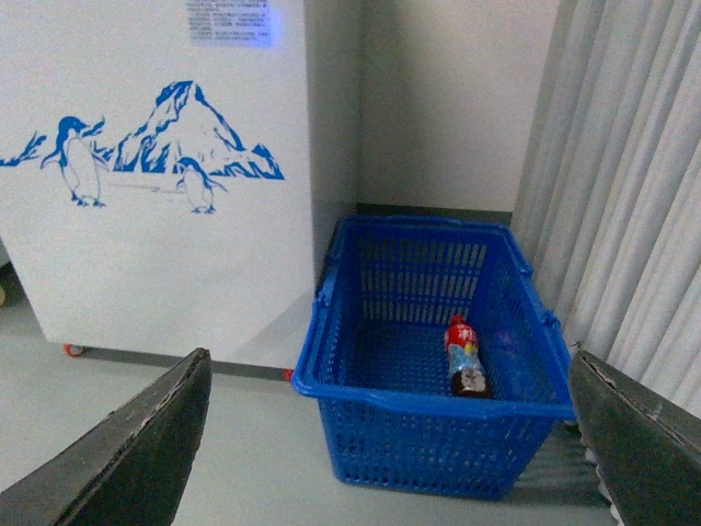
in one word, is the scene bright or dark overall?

bright

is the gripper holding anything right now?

no, nothing

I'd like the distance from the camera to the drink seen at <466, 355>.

78.2 centimetres

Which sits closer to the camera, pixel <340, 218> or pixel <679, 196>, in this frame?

Pixel <679, 196>

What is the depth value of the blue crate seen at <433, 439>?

57.1 centimetres

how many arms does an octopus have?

eight arms

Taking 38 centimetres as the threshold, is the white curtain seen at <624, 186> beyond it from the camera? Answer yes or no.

Yes

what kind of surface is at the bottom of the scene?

a plain grey floor

